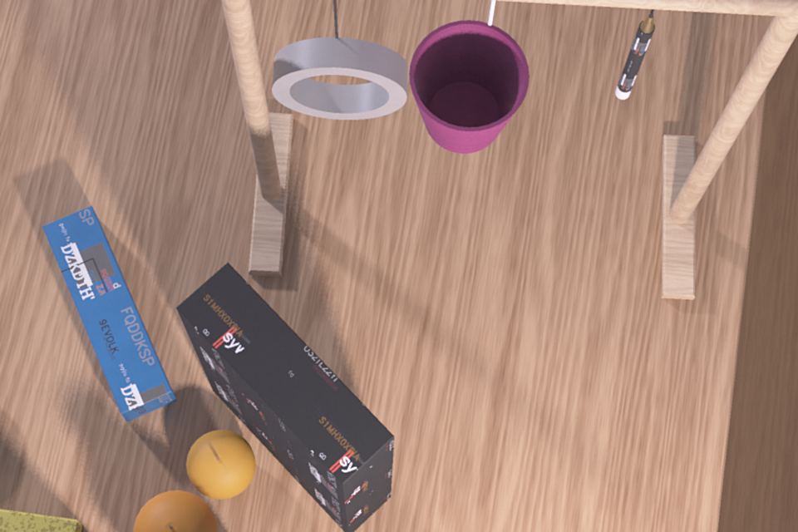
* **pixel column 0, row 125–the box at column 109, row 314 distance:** 0.23 m
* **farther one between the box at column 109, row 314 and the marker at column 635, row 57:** The box
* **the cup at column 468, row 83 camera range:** 1.24 m
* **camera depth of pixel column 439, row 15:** 1.62 m
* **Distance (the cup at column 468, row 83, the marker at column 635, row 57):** 0.13 m
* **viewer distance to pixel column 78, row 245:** 1.51 m
